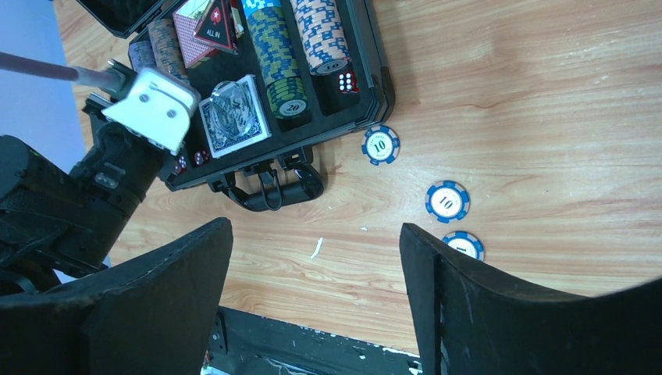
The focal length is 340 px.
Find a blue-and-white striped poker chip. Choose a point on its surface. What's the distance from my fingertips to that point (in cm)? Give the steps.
Where the fingertips would meet: pixel (314, 226), depth ≈ 14.9 cm
Blue-and-white striped poker chip: pixel (446, 198), depth ≈ 30.8 cm
Ahead = object depth - fingertip depth = 30.8 - 14.9 = 15.9 cm
Right of the fingertips ≈ 11.6 cm
Down from the fingertips ≈ -0.6 cm
Total distance = √(ahead² + right² + down²) = √(15.9² + 11.6² + (-0.6)²) = 19.7 cm
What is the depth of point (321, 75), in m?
0.306
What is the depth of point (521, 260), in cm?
28.5
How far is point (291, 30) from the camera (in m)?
0.304
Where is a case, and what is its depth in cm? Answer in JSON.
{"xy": [341, 113], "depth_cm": 29.5}
